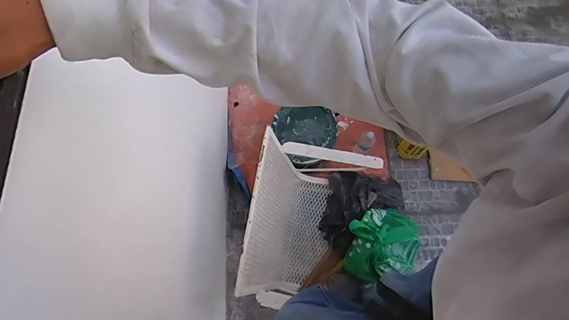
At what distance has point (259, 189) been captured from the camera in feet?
3.467

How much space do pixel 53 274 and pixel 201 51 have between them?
3.000ft

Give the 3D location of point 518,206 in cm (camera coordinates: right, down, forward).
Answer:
(14.3, 2.8, 20.3)

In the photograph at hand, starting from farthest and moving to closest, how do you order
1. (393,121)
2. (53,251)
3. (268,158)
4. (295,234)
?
(295,234)
(268,158)
(53,251)
(393,121)

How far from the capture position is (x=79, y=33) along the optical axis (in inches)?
7.65

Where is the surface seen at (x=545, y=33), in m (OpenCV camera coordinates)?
(1.645, -0.801, 2.097)

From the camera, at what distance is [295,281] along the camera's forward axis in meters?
1.312

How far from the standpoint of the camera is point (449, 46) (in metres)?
0.218

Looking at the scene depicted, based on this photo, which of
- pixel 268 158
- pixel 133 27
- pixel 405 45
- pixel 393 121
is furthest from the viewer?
pixel 268 158

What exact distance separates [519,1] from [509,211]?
2.609 m

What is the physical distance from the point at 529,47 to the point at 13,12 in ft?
0.971

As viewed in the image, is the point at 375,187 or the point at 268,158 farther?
the point at 375,187

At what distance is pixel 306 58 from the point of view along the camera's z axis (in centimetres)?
24.8

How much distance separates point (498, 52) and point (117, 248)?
1.132 meters

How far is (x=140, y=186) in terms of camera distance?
1167 millimetres

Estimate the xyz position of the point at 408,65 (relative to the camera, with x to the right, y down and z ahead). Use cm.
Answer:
(8.6, -6.5, 22.9)

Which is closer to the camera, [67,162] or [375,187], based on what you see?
[67,162]

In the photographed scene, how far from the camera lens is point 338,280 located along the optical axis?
1.273m

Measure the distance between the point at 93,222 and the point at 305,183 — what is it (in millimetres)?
795

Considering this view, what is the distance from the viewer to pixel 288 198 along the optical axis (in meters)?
1.341

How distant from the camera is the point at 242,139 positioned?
176.3cm

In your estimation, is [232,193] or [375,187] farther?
[232,193]

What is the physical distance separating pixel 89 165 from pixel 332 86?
99.6cm
